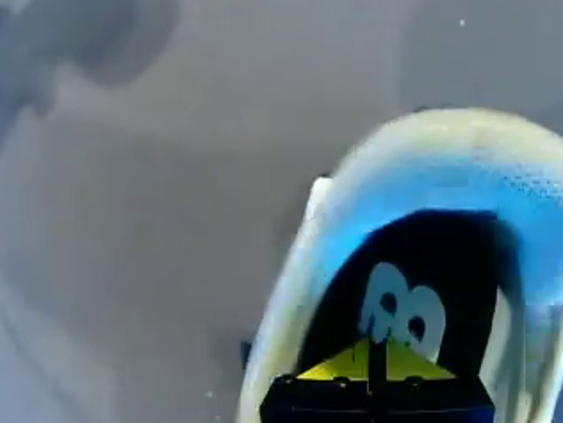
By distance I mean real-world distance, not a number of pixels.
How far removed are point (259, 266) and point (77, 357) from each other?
0.132 m

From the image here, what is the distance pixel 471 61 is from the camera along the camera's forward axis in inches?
6.09

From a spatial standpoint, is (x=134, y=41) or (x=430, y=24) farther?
(x=134, y=41)

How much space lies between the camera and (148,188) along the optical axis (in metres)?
0.183

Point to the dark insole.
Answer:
[407, 281]

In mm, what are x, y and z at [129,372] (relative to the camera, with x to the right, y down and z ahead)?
(-87, 84, 179)

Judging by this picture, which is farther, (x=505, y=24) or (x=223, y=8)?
(x=223, y=8)

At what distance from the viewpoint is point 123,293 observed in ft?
0.598

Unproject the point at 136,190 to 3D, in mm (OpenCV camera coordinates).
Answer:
(-76, -10, 185)

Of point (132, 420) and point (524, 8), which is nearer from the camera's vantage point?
point (524, 8)

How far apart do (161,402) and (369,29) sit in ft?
0.714

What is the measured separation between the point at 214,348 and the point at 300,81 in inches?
5.21

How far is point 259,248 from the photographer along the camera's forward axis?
0.551ft

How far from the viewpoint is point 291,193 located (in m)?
0.167

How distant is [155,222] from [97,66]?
10.8 cm

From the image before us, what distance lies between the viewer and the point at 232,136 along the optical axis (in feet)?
0.577

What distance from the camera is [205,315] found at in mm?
171

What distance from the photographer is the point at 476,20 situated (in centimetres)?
15.6
